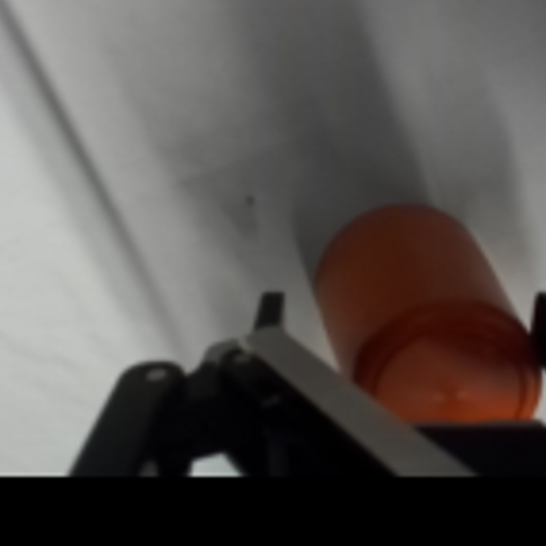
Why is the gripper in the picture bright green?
The gripper isn't bright green; it is black and grey.
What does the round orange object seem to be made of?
It looks like plastic.
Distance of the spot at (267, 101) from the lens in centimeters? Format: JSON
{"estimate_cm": 18.7}
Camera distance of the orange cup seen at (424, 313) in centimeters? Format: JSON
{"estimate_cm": 13.1}
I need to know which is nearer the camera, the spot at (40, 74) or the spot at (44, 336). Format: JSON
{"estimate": "spot at (40, 74)"}
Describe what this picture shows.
A black and grey robot gripper is next to an orange, cup-like object on a pale grey and white surface with soft shadows.
